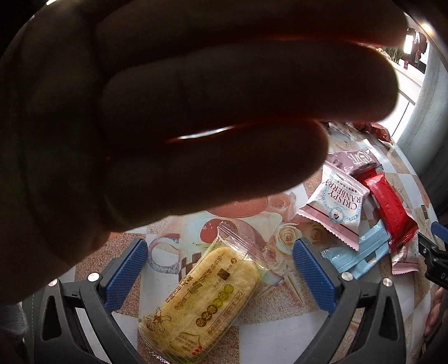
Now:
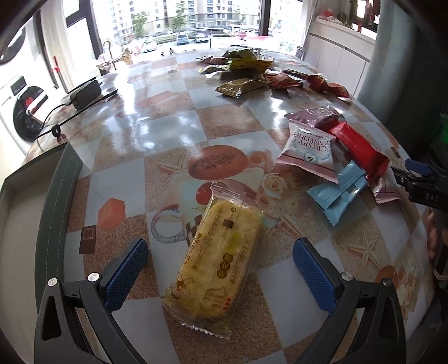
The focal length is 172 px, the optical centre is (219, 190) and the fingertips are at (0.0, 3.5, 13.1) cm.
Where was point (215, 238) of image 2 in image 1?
[205, 286]
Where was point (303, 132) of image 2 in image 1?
[336, 181]
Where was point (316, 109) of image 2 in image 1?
[355, 153]
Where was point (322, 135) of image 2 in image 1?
[356, 188]
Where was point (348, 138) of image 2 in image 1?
[382, 195]
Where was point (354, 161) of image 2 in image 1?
[382, 222]
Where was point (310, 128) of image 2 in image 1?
[345, 175]
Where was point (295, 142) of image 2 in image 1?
[325, 192]
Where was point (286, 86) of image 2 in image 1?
[329, 119]
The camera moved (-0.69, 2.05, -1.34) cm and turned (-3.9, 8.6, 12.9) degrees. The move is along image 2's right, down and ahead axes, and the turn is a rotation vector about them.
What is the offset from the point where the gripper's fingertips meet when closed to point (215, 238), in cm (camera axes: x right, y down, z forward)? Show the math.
Same point in image 1: (205, 286)
Lens distortion: too large to triangulate
Depth by eye ≈ 10.0 cm
Right of the camera = (x − centre x) × depth ÷ focal length = (215 − 219) × 10.0 ÷ 172 = -0.2 cm
Down from the camera = (y − centre y) × depth ÷ focal length = (238 − 190) × 10.0 ÷ 172 = 2.8 cm
From the fingertips = (right, down, depth) − fingertips = (-0.2, 2.8, 10.0) − (0.0, 3.5, 13.1) = (-0.2, -0.7, -3.1) cm
Between the fingers? maybe
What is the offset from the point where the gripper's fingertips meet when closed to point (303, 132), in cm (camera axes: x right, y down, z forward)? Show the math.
Same point in image 1: (336, 181)
Lens distortion: too large to triangulate
Depth by eye ≈ 14.4 cm
Right of the camera ≈ 8.0 cm
Down from the camera ≈ -5.6 cm
From the fingertips = (right, down, depth) − fingertips = (8.0, -5.6, 14.4) − (0.0, 3.5, 13.1) = (8.0, -9.1, 1.3) cm
Between the fingers? no
